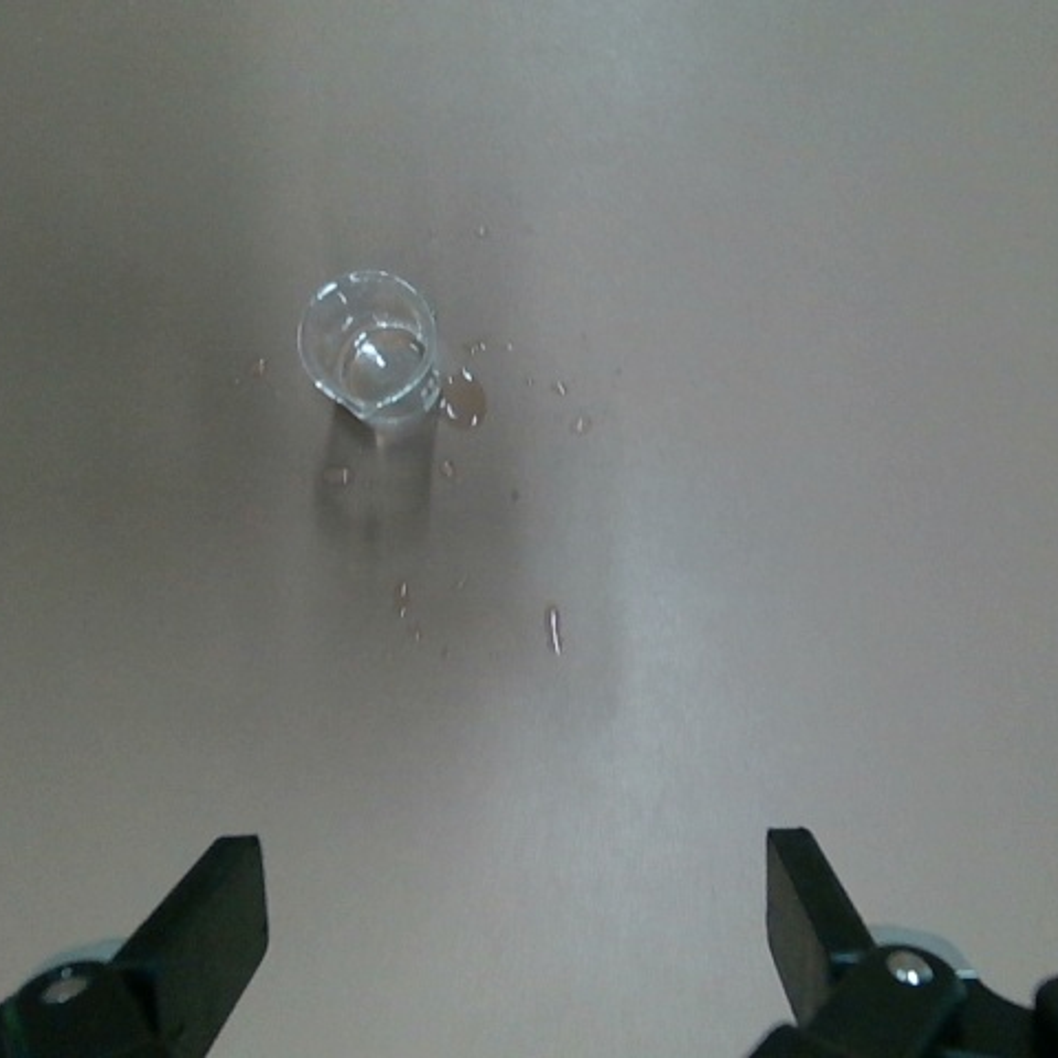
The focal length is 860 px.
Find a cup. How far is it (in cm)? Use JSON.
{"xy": [366, 342], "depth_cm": 37.4}
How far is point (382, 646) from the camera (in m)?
0.368
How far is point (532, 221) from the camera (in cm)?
38.1
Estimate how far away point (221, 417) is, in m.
0.370
